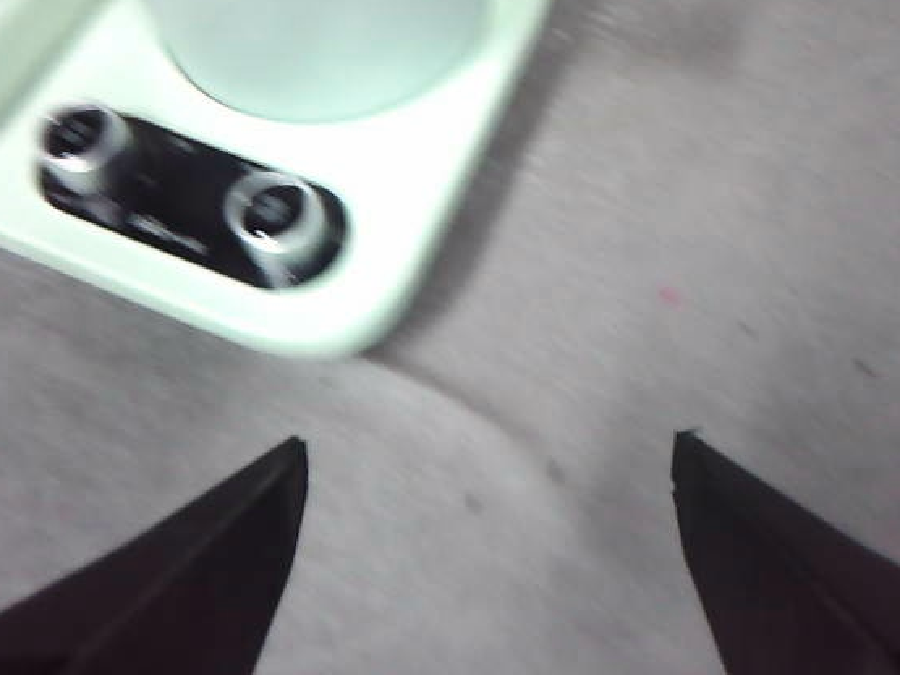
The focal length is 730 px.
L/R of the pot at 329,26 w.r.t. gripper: Left.
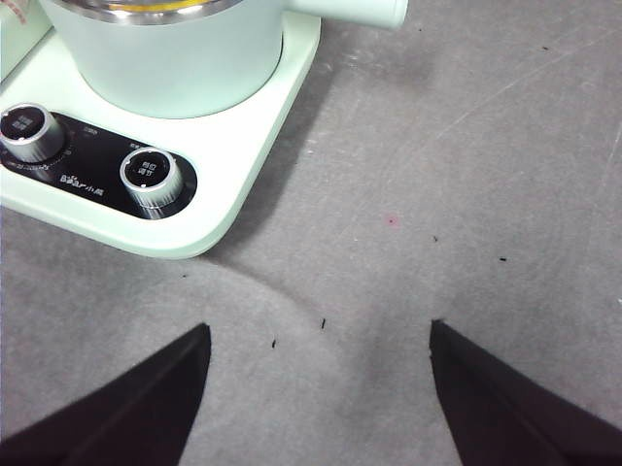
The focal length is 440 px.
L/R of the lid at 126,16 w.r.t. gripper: Left.
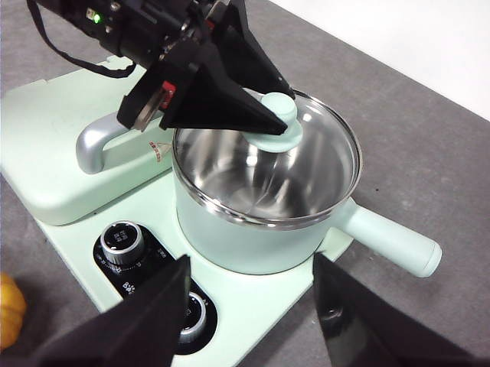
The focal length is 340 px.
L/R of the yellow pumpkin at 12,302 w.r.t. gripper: Left.
